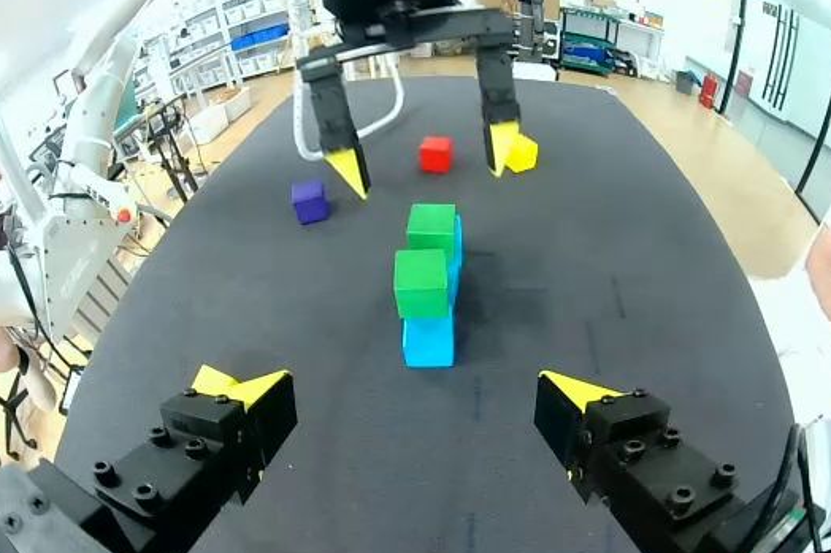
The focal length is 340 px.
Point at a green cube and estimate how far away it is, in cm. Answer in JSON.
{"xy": [419, 278], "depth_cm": 18.6}
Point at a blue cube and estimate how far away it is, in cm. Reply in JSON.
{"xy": [428, 338], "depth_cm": 19.4}
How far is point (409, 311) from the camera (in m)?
0.189
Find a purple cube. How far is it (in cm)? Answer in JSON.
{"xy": [310, 200], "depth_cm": 30.0}
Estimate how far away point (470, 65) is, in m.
3.153
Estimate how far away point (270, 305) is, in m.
0.250
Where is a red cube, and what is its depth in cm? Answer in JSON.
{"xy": [436, 148], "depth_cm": 34.5}
